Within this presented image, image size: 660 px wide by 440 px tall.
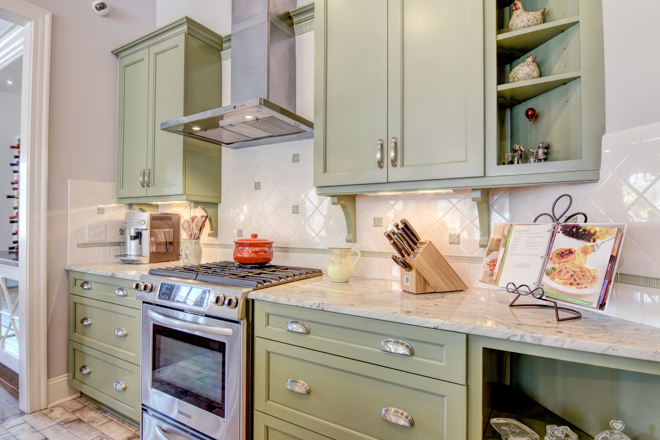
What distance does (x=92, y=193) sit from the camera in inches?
103

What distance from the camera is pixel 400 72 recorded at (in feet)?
5.02

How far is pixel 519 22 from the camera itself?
138 centimetres

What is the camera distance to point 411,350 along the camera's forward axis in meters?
1.13

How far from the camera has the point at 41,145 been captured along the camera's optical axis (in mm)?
2281

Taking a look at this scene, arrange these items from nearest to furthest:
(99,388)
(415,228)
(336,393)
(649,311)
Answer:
(649,311), (336,393), (415,228), (99,388)

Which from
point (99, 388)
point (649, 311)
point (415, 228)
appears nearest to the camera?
point (649, 311)

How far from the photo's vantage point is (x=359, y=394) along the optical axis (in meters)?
1.23

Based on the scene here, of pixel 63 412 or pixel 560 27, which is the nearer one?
pixel 560 27

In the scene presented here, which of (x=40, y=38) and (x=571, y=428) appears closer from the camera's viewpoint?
(x=571, y=428)

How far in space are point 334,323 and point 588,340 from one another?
77 cm

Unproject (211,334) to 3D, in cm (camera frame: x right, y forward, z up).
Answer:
(-54, 156, -53)

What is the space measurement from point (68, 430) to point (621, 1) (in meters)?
3.31

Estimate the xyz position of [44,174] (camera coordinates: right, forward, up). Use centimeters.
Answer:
(-193, 230, 31)

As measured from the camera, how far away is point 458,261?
5.62 feet

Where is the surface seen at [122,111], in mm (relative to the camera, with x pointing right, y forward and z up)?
(-1639, 2695, 859)

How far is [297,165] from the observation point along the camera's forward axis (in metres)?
2.23

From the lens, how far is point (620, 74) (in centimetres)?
112

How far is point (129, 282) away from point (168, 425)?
0.82 metres

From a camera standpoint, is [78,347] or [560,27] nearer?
[560,27]

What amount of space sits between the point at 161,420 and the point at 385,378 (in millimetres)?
1331

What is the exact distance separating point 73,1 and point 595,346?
3571 mm

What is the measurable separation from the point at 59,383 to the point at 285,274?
1.97 m
